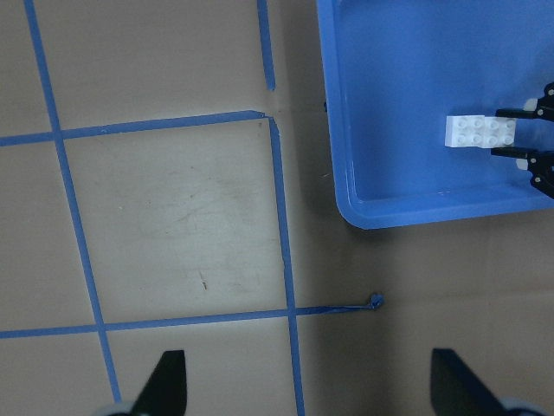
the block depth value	416 millimeters
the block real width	32 millimeters
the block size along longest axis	69 millimeters
